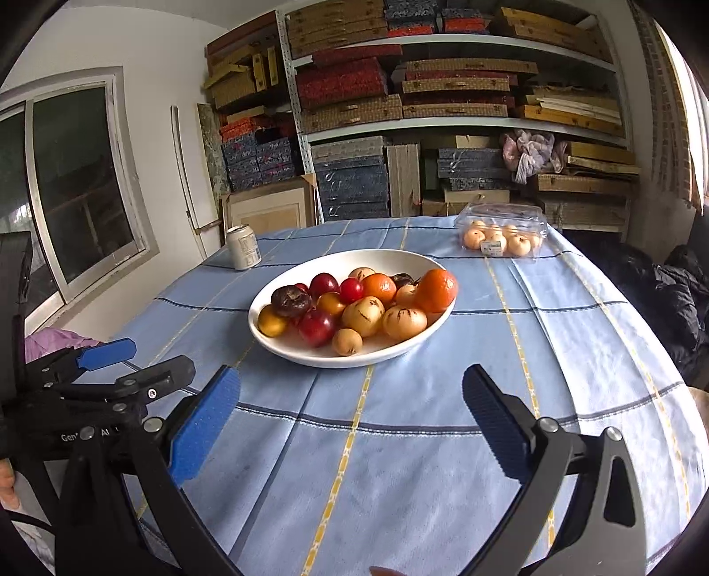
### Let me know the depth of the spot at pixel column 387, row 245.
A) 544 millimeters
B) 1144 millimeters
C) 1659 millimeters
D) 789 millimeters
A

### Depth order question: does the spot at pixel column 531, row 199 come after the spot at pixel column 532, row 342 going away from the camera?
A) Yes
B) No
A

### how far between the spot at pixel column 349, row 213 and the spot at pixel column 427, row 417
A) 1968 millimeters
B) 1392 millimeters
B

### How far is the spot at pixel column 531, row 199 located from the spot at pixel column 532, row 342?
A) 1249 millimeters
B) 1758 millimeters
A

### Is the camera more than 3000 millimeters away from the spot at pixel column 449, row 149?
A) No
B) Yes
A

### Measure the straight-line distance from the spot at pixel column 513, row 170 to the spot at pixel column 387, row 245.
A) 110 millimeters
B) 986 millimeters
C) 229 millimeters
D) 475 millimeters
B

